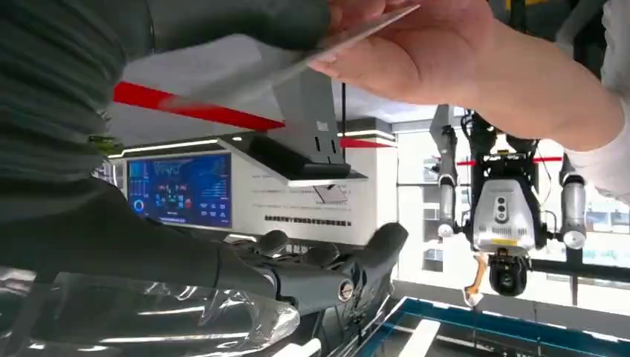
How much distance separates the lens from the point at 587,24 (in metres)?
0.769

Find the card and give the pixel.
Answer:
(349,38)

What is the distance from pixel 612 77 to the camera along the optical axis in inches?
28.51
